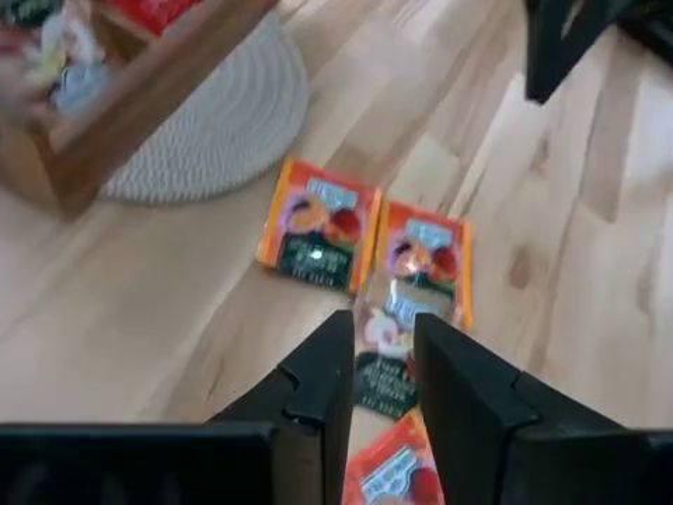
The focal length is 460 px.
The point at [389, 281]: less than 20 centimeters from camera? no
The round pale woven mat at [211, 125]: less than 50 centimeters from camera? yes
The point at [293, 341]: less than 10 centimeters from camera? no
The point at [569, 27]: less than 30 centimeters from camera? yes
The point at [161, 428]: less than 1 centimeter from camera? no
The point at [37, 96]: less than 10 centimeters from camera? no
